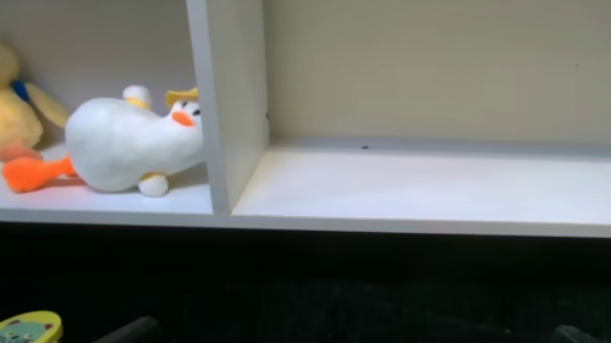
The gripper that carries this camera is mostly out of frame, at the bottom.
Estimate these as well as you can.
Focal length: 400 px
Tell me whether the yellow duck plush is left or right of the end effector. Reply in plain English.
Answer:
The yellow duck plush lies to the gripper's left.
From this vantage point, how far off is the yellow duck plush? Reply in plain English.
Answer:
The depth of the yellow duck plush is 0.378 m.
